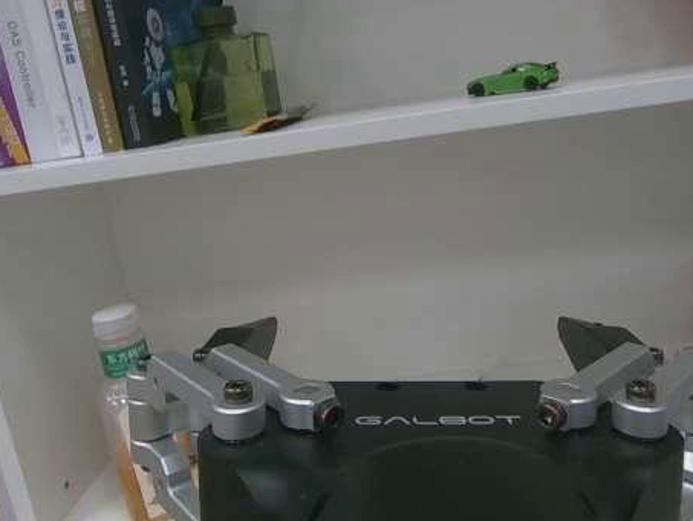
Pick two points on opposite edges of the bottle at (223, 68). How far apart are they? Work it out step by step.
Physical size ≈ 9.3 cm
Edge pixels: (177, 76), (272, 60)
Size in pixels = √((272 − 177)² + (76 − 60)²) = 96 px
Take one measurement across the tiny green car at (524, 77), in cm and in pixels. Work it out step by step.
Physical size ≈ 7.9 cm
Edge pixels: (469, 84), (558, 73)
Size in pixels = √((558 − 469)² + (84 − 73)²) = 90 px
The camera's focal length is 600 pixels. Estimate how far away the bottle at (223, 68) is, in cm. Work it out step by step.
Depth = focal length × physical size ÷ size in pixels = 600 × 9.3 ÷ 96 = 58.1 cm
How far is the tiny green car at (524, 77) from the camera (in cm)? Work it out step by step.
Depth = focal length × physical size ÷ size in pixels = 600 × 7.9 ÷ 90 = 52.7 cm
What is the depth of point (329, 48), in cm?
68.6
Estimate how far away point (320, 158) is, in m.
0.712
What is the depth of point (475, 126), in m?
0.458
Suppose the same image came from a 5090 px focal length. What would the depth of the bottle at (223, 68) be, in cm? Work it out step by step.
Depth = focal length × physical size ÷ size in pixels = 5090 × 9.3 ÷ 96 = 493.1 cm
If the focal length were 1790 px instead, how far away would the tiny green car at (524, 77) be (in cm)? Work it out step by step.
Depth = focal length × physical size ÷ size in pixels = 1790 × 7.9 ÷ 90 = 157.1 cm
